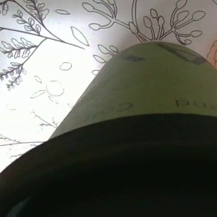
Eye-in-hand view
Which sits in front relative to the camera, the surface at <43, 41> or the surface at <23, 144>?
surface at <43, 41>
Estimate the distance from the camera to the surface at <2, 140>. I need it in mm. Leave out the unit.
186
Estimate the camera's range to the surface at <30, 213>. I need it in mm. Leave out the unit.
62
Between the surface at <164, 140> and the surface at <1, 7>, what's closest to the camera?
surface at <164, 140>
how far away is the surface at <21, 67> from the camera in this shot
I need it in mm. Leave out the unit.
163
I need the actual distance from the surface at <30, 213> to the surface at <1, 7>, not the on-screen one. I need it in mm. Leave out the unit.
116
